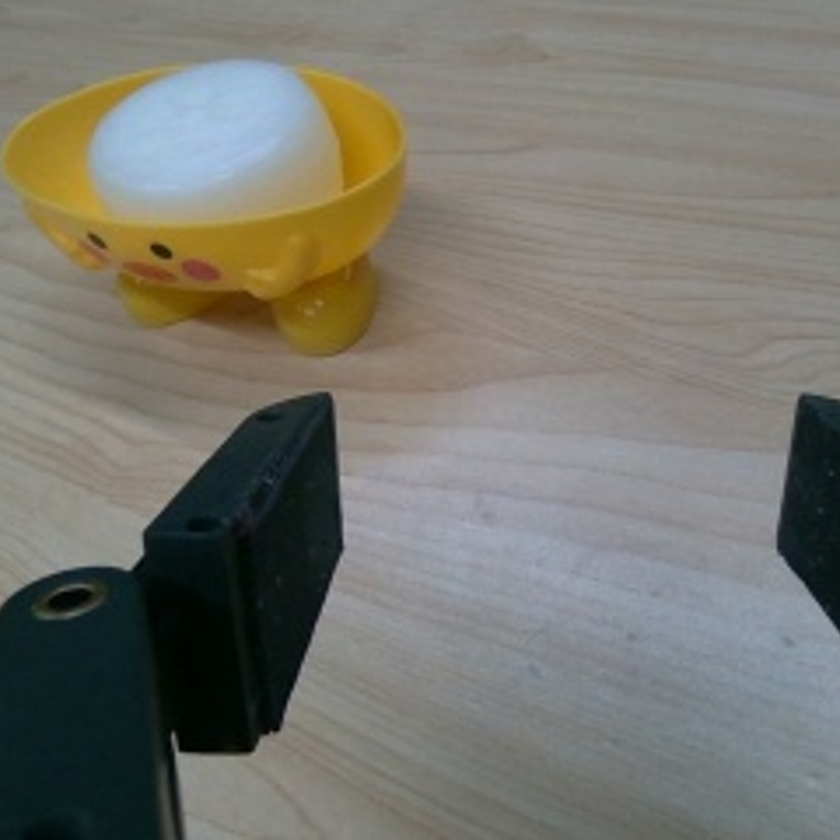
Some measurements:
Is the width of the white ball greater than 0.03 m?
yes

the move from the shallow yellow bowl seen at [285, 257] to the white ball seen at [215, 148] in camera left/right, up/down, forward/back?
0.018 m to the left, 0.027 m up, 0.001 m back

